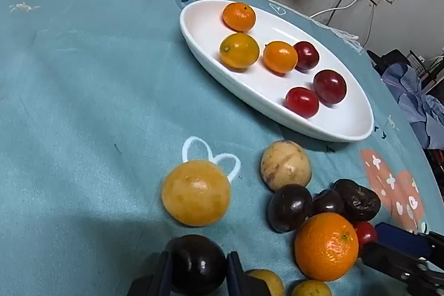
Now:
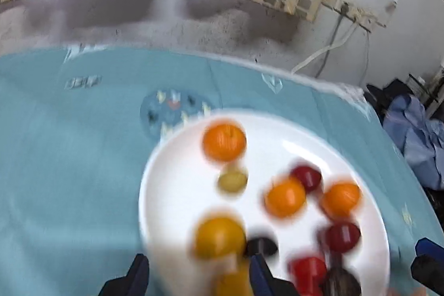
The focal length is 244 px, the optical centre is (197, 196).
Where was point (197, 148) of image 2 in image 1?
[218, 18]
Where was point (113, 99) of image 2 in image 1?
out of view
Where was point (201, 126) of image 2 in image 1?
[222, 4]
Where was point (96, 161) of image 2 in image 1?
[140, 12]
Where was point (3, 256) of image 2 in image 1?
[54, 48]
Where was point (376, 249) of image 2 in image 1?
[361, 110]
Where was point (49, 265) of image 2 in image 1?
[97, 51]
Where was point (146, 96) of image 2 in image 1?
out of view
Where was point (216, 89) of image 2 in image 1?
out of view
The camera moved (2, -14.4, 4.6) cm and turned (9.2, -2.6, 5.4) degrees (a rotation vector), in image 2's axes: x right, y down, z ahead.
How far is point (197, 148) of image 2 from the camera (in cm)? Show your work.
Same point in image 1: (218, 18)
Lens distortion: too large to triangulate
Depth by eye ~ 23.9 cm
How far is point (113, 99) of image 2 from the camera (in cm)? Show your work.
Same point in image 1: out of view, so can't triangulate
Depth by eye ~ 27.1 cm
